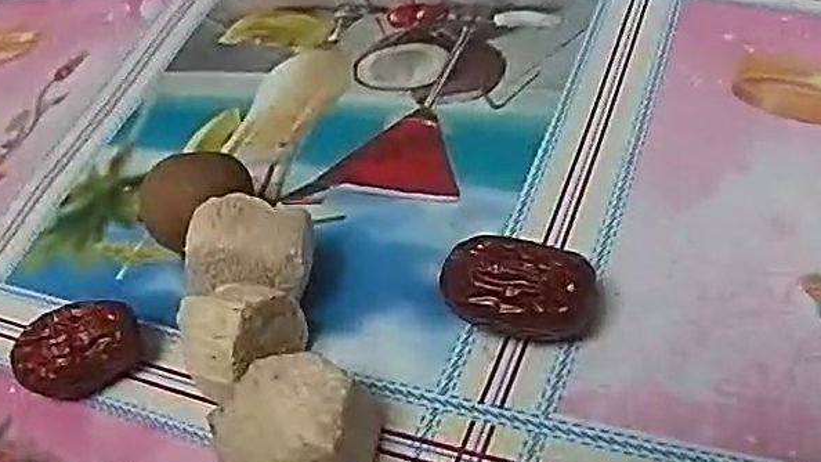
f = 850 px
Operator: Putting the dark date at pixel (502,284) and the pale chunk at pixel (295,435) in a lunchbox without changing their sideways order in the image, on which side does the dark date end up: right or left?
Robot: right
Operator: Which of the pale chunk or the dark date sits with a smaller gap to the image's upper border?
Robot: the dark date
Operator: Once the picture is given a quarter turn to the right, is the dark date positioned higher or lower than the pale chunk?
Robot: lower
